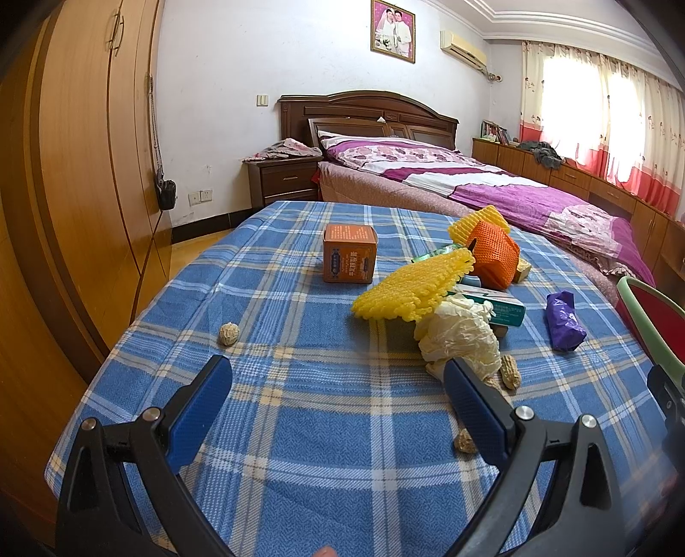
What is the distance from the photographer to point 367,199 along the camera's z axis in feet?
4.32

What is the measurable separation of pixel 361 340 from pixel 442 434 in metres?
0.09

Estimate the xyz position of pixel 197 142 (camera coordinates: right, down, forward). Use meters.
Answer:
(-0.980, -0.972, 1.437)

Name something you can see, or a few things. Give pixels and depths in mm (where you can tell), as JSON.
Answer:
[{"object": "wooden wardrobe", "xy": [77, 172]}, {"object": "orange-brown box", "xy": [350, 253], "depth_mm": 239}, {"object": "blue plaid tablecloth", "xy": [300, 386], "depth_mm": 156}, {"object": "purple wrapper", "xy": [565, 321]}, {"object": "teal carton", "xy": [499, 304], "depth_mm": 176}, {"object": "nightstand", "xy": [287, 178], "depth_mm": 1589}]

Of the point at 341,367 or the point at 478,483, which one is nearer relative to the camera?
the point at 478,483

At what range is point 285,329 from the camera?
0.20 metres

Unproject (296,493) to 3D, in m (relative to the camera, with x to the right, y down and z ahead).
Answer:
(-0.021, 0.103, 0.098)

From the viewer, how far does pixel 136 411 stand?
0.391 ft

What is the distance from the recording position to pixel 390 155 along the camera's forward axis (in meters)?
1.69

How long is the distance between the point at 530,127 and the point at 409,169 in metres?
2.59

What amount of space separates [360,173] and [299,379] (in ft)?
4.66

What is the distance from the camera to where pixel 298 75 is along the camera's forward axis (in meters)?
1.52

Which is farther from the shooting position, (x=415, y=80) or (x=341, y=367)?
(x=415, y=80)

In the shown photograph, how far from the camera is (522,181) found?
1.59 m

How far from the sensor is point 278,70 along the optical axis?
1440mm

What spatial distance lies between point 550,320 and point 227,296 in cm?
31.4

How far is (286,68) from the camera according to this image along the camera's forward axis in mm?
1455

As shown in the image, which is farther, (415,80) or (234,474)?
(415,80)
